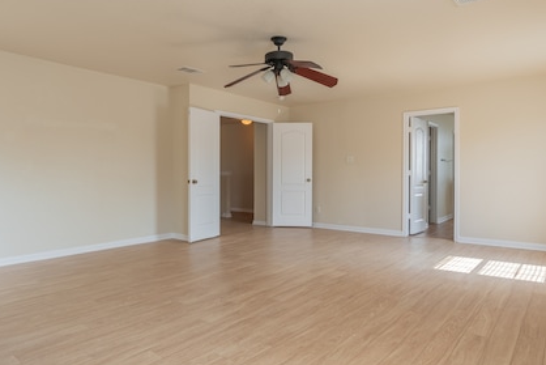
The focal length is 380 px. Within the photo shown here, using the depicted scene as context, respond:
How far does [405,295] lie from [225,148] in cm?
729

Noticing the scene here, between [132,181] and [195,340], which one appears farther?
[132,181]

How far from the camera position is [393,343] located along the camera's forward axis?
8.63 feet

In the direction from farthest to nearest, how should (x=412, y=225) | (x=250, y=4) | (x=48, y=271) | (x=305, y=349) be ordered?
(x=412, y=225) → (x=48, y=271) → (x=250, y=4) → (x=305, y=349)

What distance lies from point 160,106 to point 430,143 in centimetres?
558

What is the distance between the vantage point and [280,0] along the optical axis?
10.3 feet

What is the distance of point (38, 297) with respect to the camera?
10.9 ft

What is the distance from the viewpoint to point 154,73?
17.7ft

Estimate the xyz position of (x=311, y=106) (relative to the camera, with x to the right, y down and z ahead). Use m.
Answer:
(0.77, -1.57, 7.97)

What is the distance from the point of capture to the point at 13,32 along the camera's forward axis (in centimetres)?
369

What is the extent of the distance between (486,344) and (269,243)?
12.2 ft

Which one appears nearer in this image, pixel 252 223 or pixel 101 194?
pixel 101 194

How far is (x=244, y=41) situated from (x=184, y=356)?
308 centimetres

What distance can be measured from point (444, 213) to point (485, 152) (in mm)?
3312

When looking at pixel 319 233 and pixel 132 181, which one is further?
pixel 319 233

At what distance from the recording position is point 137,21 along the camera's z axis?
11.4 feet

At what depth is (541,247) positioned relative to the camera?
5.82 m

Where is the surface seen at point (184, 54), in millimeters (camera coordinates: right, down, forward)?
(-1062, -1527, 4472)

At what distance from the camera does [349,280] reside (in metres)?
4.10

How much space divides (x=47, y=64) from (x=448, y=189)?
8.56 meters

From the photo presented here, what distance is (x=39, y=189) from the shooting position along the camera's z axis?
15.5 ft

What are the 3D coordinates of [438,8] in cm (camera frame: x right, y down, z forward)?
(140, -149, 337)

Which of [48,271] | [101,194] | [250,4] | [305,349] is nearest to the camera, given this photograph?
[305,349]
